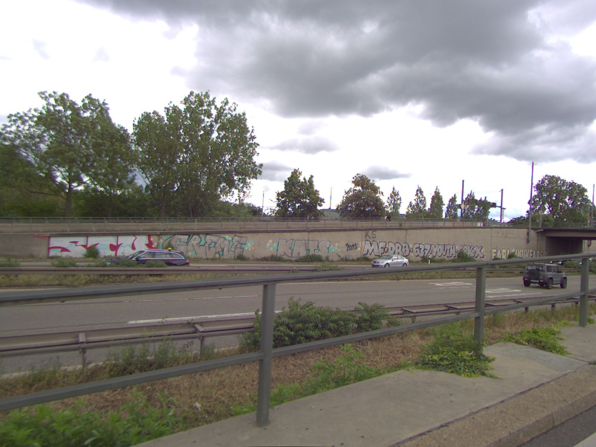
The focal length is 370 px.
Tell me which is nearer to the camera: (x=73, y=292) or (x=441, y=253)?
(x=73, y=292)

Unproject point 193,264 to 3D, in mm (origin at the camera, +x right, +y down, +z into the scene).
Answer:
(-5696, 2143, 19800)

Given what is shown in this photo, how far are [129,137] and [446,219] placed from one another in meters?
53.0

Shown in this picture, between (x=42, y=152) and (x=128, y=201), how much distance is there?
1570 cm

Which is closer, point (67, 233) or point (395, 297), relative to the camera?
point (395, 297)

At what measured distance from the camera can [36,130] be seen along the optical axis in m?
38.1

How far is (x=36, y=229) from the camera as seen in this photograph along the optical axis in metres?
32.1

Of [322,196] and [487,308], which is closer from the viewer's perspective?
[487,308]

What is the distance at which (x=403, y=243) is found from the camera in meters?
49.8

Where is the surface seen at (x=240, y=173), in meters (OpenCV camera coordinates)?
(-7.88, -6.54, 49.97)

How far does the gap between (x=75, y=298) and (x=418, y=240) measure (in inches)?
1812

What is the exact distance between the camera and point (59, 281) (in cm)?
1524

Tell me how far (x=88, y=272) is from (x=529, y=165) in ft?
250

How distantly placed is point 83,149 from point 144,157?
213 inches

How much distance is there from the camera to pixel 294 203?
5219 cm

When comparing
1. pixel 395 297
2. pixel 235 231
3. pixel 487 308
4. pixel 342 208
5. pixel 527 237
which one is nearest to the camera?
pixel 487 308

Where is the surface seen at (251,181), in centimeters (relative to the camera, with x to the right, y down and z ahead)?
(-649, -564, 5091)

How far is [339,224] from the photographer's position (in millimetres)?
43264

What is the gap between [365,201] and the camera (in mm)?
58377

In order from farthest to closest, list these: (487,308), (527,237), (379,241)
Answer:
(527,237) > (379,241) > (487,308)

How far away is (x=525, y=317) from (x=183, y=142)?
1332 inches

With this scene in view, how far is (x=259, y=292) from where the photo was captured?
16417 mm

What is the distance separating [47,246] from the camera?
27535 millimetres
